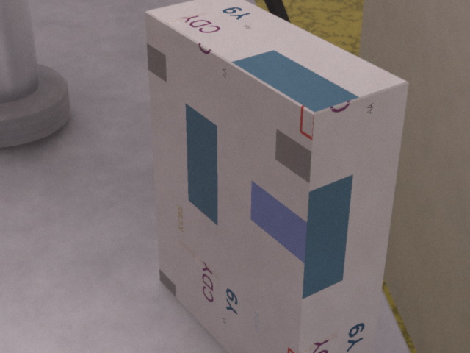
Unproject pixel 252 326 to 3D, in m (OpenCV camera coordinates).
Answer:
(0.010, 0.089, 0.483)

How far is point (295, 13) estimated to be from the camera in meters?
2.828

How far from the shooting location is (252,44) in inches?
17.08

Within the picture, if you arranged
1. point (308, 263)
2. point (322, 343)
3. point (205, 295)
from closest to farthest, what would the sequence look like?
point (308, 263) < point (322, 343) < point (205, 295)

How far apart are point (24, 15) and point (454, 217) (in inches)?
29.13

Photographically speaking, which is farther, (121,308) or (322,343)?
(121,308)

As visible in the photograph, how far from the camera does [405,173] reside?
4.673 feet

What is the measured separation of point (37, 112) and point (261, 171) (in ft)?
1.232

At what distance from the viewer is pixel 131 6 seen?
1055 millimetres

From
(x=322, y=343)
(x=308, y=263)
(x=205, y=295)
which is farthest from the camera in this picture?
(x=205, y=295)

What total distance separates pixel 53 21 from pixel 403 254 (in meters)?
0.776

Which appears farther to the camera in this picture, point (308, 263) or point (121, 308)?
point (121, 308)

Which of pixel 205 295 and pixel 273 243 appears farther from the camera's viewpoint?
pixel 205 295

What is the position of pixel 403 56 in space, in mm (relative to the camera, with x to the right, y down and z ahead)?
(290, -207, 1395)

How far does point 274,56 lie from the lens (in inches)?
16.57

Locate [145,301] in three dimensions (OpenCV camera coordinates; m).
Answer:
(-0.063, 0.087, 0.565)

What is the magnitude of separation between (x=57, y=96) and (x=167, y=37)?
0.323 m

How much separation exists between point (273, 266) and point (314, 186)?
6.9 cm

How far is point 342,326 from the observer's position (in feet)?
1.506

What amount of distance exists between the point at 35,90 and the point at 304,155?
44.6cm

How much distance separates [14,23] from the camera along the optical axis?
2.344 ft

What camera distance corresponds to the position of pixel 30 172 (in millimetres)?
708

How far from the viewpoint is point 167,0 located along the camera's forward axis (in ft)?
3.534
